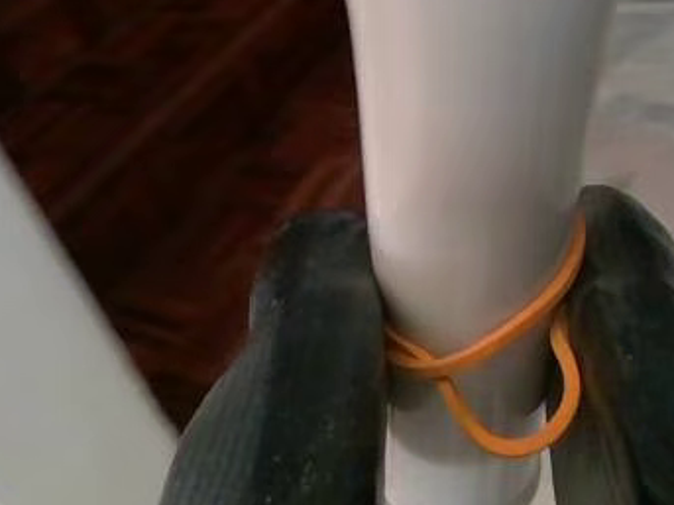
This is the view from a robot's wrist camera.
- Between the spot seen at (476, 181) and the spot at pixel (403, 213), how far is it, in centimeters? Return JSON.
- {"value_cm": 0.8}
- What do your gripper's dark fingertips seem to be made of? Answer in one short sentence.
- They seem to be made of black rubber.
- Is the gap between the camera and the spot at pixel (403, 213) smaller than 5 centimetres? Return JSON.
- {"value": false}
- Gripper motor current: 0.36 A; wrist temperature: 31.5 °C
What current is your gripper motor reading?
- It reads 0.36 A.
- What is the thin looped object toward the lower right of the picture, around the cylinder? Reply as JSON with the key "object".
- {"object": "rubber band"}
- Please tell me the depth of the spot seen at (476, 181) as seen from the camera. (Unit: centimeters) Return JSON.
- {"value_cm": 6.7}
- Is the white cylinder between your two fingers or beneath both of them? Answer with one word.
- Between
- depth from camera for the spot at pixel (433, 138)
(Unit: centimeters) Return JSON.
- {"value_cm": 6.6}
